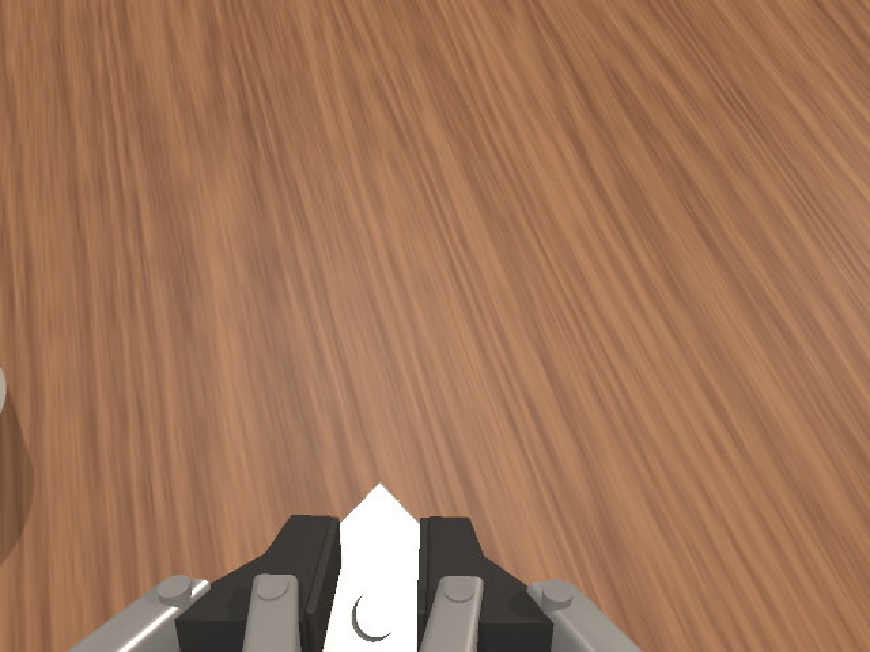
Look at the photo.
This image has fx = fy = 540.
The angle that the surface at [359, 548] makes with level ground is 0°.
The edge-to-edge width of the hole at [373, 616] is 1.2 centimeters.
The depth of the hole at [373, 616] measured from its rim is 0.8 centimeters.
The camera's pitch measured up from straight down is 22°.
